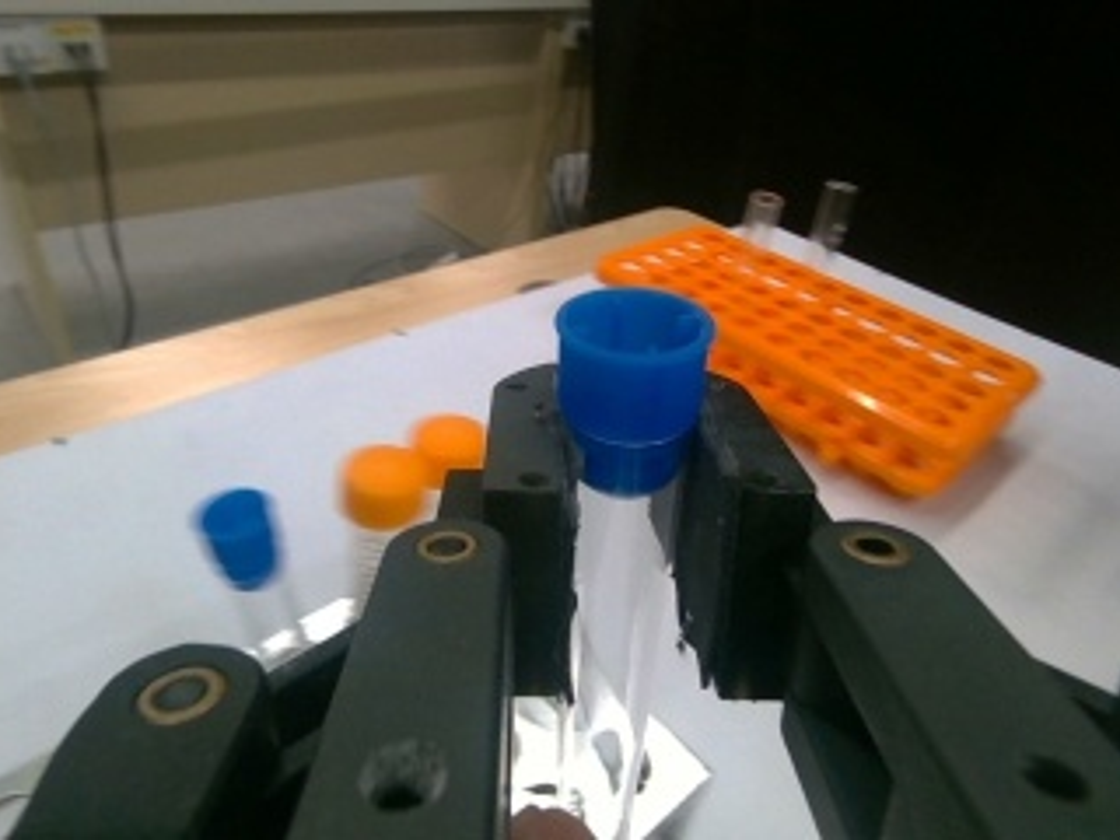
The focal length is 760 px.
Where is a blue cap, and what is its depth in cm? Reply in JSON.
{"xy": [635, 334], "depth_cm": 11.3}
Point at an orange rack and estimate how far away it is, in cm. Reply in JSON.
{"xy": [876, 386], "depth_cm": 39.3}
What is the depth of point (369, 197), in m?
2.49
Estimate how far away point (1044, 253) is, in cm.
103.6
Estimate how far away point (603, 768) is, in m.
0.11
